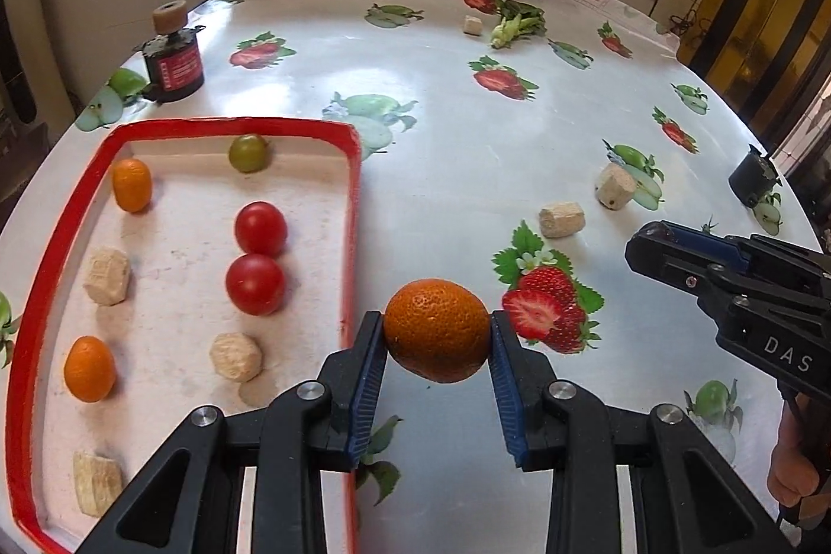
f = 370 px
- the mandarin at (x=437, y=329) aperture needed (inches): 1.3
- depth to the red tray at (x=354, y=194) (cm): 20.2
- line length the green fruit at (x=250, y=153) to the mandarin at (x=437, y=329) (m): 0.186
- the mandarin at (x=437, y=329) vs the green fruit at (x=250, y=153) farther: green fruit
